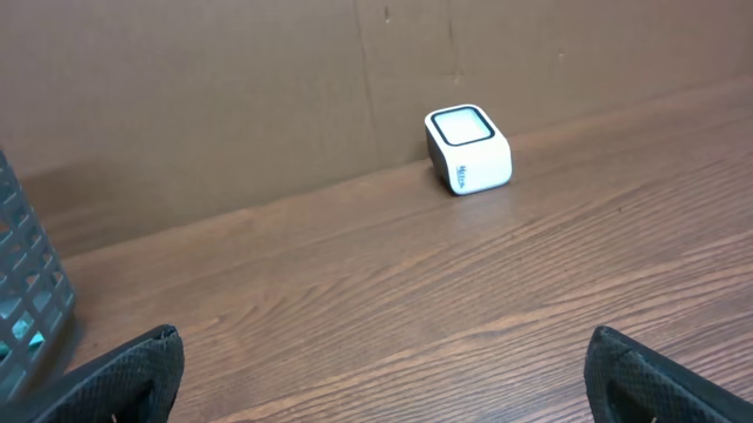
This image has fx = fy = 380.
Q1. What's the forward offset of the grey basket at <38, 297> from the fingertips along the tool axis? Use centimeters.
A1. 18.9 centimeters

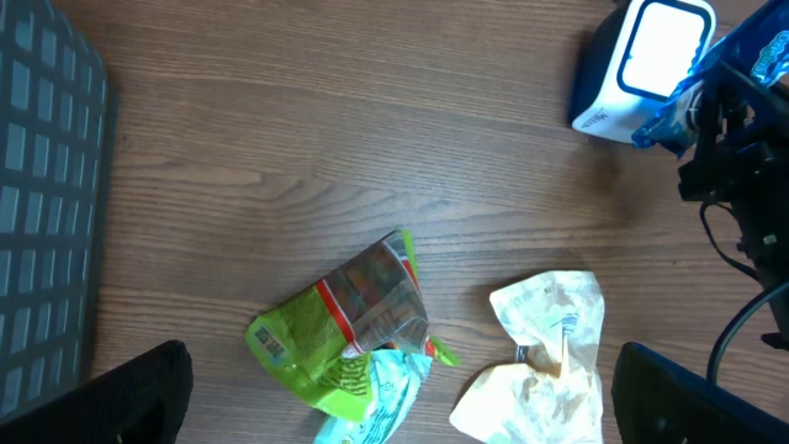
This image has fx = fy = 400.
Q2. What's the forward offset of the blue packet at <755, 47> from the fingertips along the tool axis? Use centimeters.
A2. 24.7 centimeters

